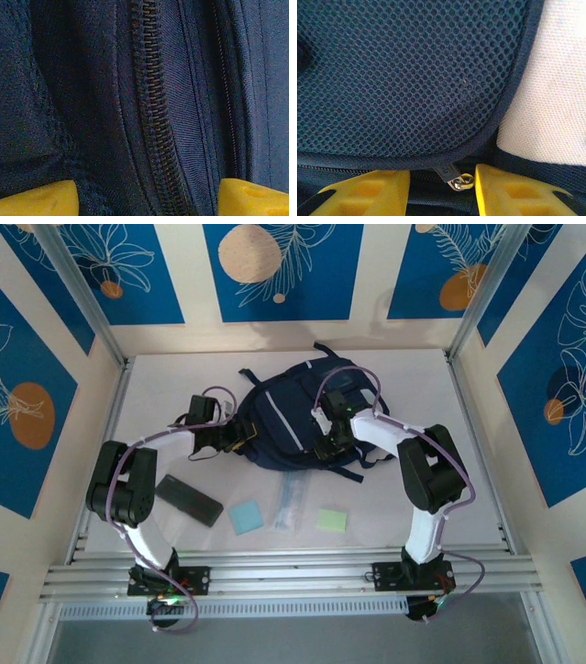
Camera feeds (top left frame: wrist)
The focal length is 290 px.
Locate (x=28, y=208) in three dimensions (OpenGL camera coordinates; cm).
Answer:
(-3.0, -2.6, -7.4)

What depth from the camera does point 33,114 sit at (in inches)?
2.95

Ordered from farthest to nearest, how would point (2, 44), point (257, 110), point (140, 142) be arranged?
point (257, 110), point (140, 142), point (2, 44)

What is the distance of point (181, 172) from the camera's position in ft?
0.341

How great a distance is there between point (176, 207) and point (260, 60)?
0.069 meters

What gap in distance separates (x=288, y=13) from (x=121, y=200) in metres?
0.111

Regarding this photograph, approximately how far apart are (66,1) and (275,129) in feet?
0.385

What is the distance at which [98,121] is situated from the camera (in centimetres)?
8.7

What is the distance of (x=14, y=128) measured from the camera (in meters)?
0.075

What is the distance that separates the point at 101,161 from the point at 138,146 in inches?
0.51

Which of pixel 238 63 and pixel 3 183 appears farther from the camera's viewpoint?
pixel 238 63

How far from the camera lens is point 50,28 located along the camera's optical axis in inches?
3.08

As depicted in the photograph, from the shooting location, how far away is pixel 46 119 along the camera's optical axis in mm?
79

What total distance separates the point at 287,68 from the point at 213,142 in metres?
0.058

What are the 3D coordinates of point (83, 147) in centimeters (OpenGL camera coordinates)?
(-1.9, -1.2, -9.1)

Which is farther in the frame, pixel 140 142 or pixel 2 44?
pixel 140 142

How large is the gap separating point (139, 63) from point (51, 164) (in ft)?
0.127

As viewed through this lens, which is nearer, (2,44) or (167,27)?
(2,44)

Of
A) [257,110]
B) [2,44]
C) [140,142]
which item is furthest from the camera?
[257,110]

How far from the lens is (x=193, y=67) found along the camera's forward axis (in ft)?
0.342

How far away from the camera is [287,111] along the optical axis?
0.486 ft

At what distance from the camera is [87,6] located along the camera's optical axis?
0.074m

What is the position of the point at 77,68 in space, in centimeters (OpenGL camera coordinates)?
(-1.9, 1.1, -8.2)
